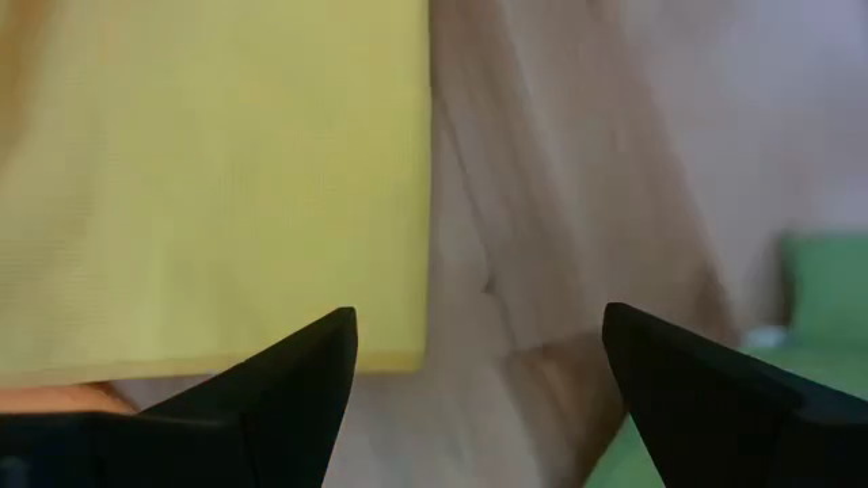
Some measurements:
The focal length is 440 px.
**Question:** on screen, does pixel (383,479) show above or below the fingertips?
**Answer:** Below.

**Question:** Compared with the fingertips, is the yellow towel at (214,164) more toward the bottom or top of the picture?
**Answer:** Top.

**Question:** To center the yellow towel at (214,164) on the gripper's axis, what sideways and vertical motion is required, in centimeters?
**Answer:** Left 9.3 centimeters and up 2.9 centimeters.

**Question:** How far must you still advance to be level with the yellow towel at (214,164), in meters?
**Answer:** About 0.067 meters.

